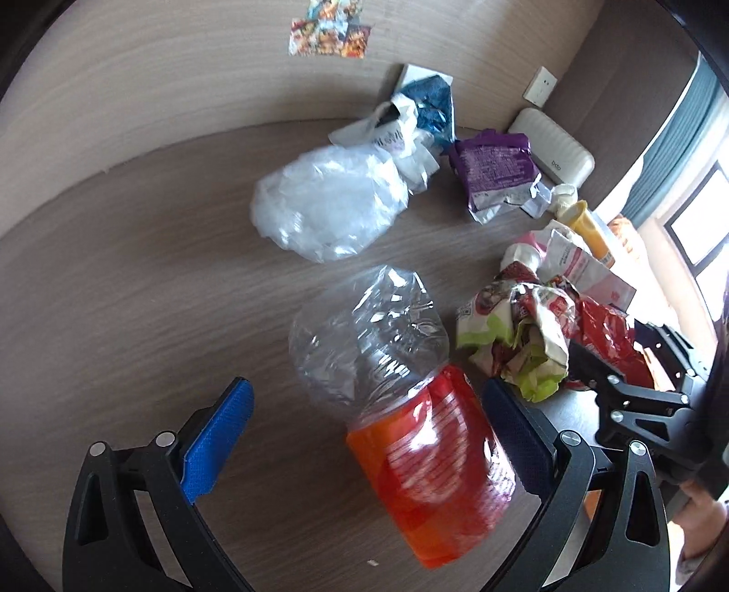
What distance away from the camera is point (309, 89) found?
0.220 metres

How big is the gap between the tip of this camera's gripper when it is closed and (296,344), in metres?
0.037

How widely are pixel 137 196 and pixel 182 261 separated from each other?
9.2 cm

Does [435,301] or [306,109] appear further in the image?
[306,109]

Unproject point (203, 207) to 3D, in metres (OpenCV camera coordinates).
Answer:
(-0.110, -0.067, 0.161)

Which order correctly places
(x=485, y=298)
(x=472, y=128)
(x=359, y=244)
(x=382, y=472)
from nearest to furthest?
(x=382, y=472) < (x=485, y=298) < (x=359, y=244) < (x=472, y=128)

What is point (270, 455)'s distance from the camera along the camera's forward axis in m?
0.104

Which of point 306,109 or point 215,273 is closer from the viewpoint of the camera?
point 215,273

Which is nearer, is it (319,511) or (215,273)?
(319,511)

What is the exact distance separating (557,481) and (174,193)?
0.256 metres

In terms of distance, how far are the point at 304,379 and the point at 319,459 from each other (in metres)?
0.038

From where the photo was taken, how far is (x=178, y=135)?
185 millimetres

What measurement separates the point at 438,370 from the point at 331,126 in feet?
0.907

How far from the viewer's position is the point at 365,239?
0.504ft

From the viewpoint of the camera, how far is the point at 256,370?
12.2 cm

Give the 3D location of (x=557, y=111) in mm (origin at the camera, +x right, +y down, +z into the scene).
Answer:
(409, -411, 379)

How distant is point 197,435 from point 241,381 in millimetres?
33

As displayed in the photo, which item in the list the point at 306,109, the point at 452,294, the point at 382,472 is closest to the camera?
the point at 382,472

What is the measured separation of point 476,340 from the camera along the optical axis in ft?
0.435

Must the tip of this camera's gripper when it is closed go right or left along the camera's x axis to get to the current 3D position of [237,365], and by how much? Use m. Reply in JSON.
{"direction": "left", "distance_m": 0.060}

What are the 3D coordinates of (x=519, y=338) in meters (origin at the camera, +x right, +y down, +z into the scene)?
(0.069, 0.015, 0.113)

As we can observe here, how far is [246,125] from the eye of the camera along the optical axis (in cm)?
22.1

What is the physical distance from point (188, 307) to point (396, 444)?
120 millimetres

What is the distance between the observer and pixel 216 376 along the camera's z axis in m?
0.114

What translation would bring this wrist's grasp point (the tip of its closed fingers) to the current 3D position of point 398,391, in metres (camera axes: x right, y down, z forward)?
(0.012, -0.005, -0.038)

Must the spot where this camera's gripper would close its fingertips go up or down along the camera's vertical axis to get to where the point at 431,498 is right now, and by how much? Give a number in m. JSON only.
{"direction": "down", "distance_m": 0.030}

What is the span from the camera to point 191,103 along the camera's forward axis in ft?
0.543
